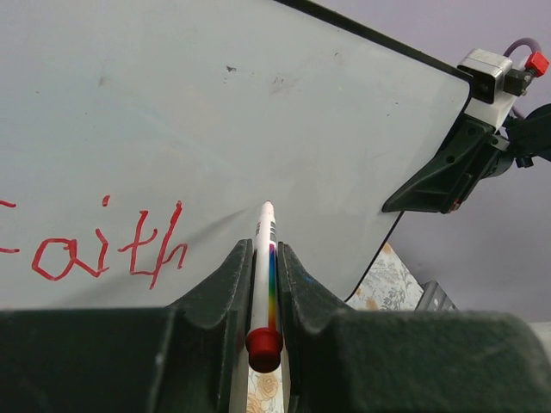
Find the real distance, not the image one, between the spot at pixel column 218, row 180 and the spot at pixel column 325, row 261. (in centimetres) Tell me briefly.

Approximately 18.0 cm.

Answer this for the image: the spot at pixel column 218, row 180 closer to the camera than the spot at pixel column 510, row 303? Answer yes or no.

Yes

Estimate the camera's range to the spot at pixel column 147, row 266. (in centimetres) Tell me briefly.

About 20.1 cm.

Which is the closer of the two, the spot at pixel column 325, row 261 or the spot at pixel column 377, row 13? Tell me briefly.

Closer: the spot at pixel column 325, row 261

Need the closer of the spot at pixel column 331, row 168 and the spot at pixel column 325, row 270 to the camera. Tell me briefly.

The spot at pixel column 331, row 168.

